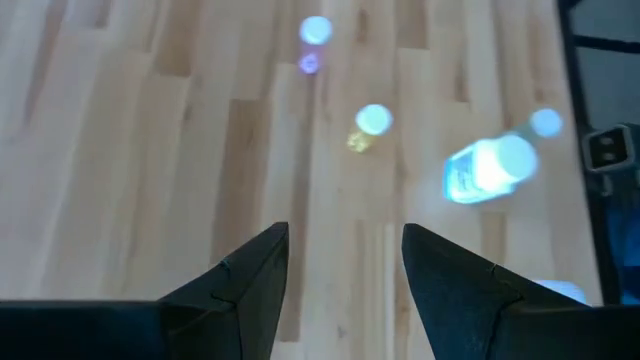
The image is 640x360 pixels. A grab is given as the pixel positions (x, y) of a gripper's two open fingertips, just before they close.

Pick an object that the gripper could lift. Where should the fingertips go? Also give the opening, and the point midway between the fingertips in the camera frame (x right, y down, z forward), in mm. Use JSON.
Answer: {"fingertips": [[470, 132], [508, 205]], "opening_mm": 74, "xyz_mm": [153, -13, 296]}

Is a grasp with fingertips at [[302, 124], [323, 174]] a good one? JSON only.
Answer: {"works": false, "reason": "misses"}

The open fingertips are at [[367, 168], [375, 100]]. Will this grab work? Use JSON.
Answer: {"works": true}

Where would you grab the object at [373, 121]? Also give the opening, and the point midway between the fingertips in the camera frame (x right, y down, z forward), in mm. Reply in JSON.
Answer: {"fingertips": [[344, 118], [386, 146]], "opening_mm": 48, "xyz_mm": [42, -48, 312]}

